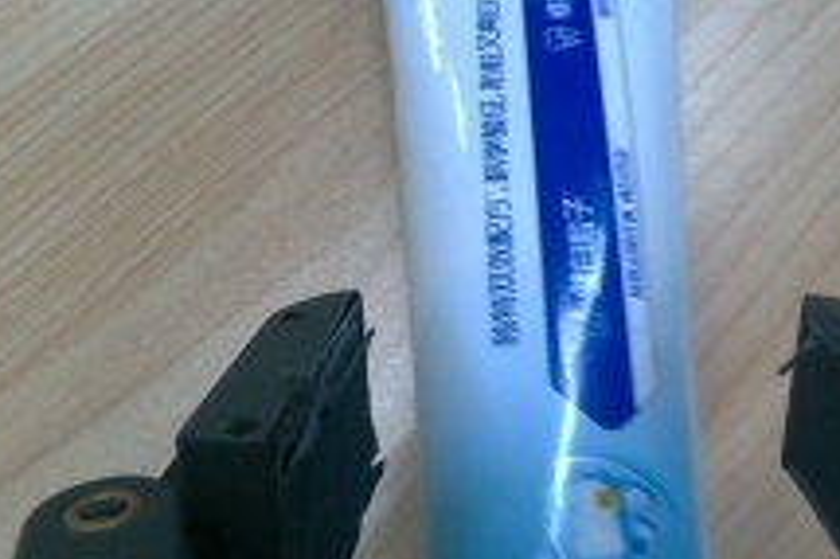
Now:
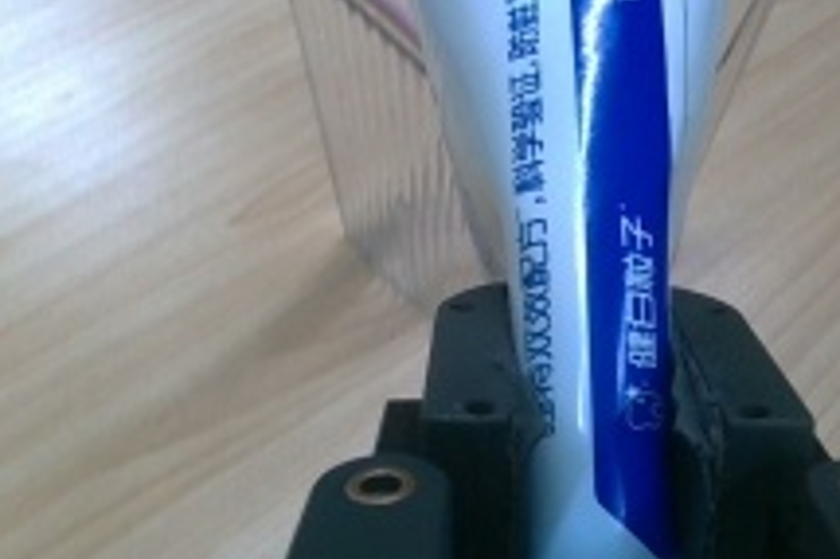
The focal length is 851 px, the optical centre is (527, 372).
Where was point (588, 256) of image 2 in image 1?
moved
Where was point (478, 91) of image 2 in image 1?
moved
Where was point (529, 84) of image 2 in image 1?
moved
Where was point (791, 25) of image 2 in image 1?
out of view
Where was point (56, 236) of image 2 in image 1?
out of view
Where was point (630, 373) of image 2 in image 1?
moved
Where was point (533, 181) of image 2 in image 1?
moved
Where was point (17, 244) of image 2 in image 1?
out of view
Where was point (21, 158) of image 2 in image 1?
out of view
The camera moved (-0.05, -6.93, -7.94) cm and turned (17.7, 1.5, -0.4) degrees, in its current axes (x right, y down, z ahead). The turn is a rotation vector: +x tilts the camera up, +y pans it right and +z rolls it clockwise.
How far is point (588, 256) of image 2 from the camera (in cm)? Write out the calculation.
Same point in image 1: it moved, so can't triangulate
Estimated depth ≈ 9.0 cm
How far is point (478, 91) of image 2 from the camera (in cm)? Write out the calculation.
Same point in image 1: it moved, so can't triangulate
Estimated depth ≈ 9.4 cm
